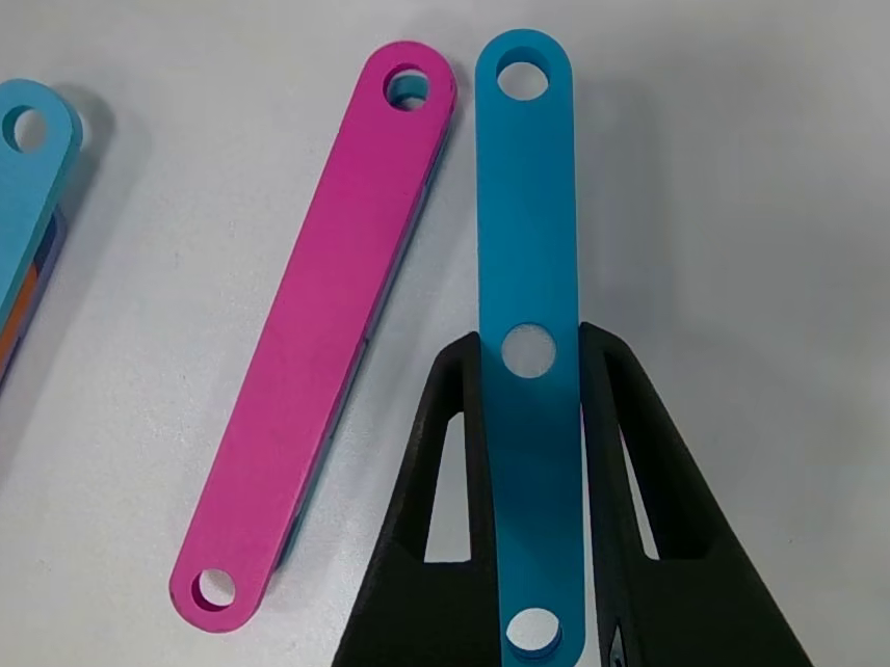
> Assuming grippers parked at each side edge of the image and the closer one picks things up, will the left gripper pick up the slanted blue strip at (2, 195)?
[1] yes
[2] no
[1]
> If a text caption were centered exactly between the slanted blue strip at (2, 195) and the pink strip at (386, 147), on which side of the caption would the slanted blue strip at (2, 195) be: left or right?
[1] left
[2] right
[1]
